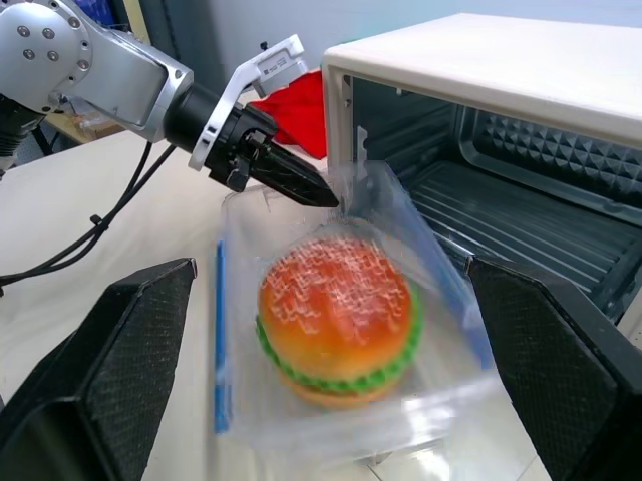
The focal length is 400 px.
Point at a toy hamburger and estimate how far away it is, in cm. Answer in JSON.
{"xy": [339, 320], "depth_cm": 20.5}
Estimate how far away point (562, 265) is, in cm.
30.1
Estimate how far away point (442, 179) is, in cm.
41.1
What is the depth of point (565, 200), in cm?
36.8
